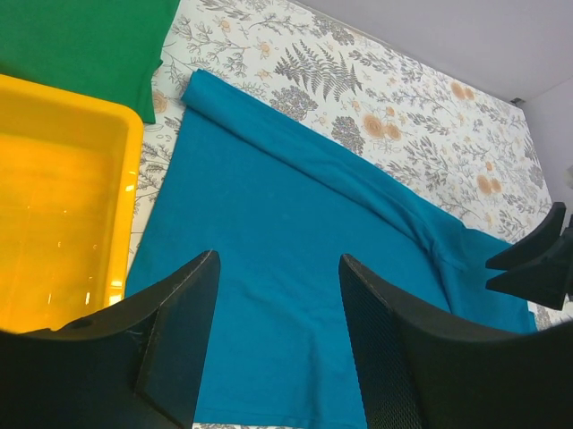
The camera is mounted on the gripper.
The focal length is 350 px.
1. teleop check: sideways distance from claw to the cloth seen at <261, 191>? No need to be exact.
2 centimetres left
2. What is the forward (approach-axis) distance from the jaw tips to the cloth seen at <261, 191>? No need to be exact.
19 centimetres
